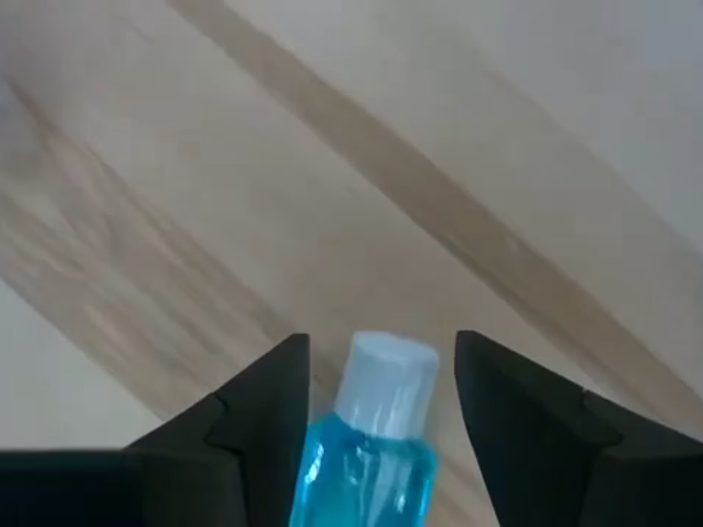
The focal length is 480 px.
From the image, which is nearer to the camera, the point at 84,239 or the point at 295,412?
the point at 295,412

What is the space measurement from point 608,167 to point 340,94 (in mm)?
73

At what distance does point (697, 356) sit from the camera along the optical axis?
129 mm

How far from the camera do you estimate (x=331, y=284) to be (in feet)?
0.429

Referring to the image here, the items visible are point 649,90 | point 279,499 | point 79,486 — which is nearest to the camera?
point 79,486

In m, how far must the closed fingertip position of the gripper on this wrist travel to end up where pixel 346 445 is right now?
0.034

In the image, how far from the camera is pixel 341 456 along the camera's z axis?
0.410 ft

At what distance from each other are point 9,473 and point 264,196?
102 mm

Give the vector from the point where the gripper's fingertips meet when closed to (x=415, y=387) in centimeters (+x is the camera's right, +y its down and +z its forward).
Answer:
(0.8, 1.3, 1.6)

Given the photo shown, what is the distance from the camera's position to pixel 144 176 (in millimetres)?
130

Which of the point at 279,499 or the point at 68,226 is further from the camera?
the point at 68,226

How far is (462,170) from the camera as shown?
127 millimetres

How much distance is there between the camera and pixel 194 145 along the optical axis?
0.423ft

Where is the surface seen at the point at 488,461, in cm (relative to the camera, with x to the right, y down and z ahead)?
(2.5, 3.7, 8.8)

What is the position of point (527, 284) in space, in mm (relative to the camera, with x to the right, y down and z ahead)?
(48, 6, 129)

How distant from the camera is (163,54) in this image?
0.417ft

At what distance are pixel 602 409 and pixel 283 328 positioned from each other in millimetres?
84

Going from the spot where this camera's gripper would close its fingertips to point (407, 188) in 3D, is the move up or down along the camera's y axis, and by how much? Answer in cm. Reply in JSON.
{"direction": "up", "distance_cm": 4.0}

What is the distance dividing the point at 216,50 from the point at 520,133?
0.084 meters

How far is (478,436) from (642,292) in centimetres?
6.9

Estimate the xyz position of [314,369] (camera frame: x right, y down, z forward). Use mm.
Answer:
(-11, 30, 133)

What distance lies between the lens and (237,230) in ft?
0.428

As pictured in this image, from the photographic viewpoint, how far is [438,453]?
0.440ft

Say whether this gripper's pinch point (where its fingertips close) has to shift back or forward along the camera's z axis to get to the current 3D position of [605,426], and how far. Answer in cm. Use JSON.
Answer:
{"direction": "back", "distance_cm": 4.6}

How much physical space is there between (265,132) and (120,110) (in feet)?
0.133

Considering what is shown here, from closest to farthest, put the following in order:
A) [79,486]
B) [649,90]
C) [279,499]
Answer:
[79,486] → [279,499] → [649,90]

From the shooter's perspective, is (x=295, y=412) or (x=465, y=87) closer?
(x=295, y=412)
